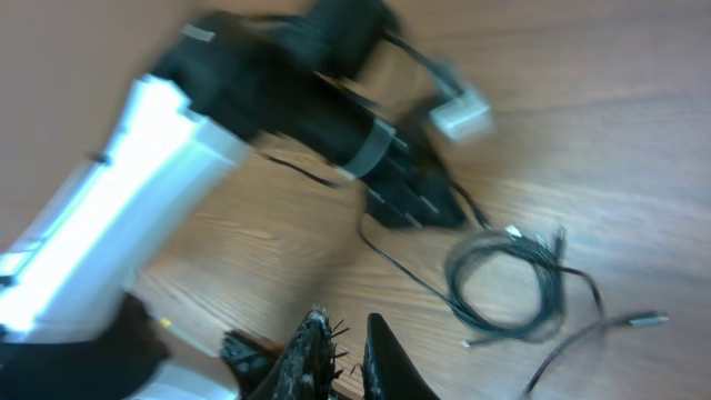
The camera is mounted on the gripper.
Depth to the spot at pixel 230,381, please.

It's roughly 46.4 cm from the lens.

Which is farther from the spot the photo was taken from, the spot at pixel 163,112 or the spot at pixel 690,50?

Farther: the spot at pixel 690,50

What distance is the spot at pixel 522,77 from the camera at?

Depth: 47.9 cm.

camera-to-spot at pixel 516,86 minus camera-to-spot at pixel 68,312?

23.8 cm farther.

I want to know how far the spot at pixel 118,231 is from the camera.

It's 23.6 cm away.

